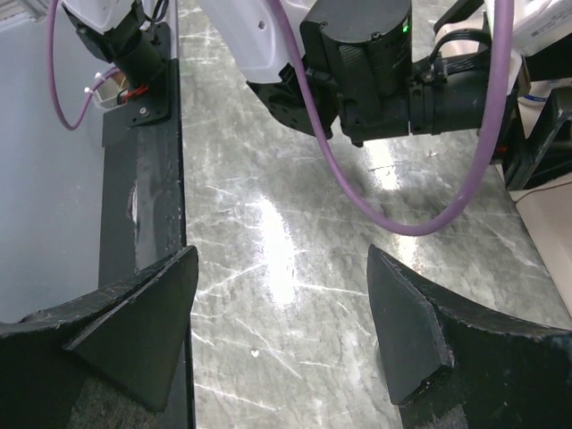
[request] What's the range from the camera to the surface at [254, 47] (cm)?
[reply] 26.1 cm
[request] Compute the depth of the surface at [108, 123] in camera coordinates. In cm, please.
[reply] 54.0 cm
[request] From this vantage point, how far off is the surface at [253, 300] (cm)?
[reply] 38.9 cm
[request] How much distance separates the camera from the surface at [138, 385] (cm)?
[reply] 9.4 cm
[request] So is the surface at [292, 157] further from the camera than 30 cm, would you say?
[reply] yes
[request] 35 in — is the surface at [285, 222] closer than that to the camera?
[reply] yes
